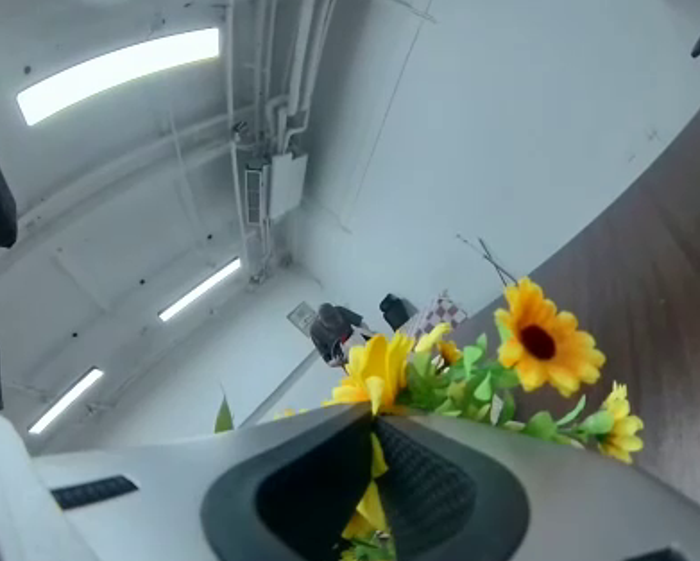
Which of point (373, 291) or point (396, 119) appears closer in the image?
point (396, 119)

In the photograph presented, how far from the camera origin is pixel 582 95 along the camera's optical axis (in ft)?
3.706

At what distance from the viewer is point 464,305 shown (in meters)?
2.951

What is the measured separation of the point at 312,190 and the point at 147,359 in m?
3.369

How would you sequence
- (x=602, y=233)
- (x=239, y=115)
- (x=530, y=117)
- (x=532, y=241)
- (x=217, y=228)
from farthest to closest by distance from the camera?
(x=217, y=228), (x=239, y=115), (x=532, y=241), (x=530, y=117), (x=602, y=233)

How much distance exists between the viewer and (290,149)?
2.751 m

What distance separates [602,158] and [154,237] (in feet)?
13.632

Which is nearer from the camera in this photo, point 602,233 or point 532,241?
point 602,233

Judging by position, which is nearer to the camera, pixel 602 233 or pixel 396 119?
pixel 602 233

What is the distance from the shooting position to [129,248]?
2.503m

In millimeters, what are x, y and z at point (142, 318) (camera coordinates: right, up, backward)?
(-2807, -531, -3194)

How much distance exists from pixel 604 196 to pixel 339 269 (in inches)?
136.87

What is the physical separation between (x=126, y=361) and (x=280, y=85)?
4100 millimetres

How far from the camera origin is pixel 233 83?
218.7 cm

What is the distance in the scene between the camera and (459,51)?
145.1 centimetres

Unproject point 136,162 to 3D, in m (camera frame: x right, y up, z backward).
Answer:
(-1.943, 1.032, -1.982)

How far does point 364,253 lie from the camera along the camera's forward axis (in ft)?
11.783

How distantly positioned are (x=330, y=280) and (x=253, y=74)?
3.210 metres

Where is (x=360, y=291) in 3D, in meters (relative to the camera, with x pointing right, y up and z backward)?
(0.165, -0.169, -4.207)

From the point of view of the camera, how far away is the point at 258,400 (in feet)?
12.502

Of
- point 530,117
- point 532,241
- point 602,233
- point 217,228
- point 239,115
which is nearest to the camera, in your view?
point 602,233

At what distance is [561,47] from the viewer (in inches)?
40.60

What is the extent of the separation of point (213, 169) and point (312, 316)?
2.768 metres
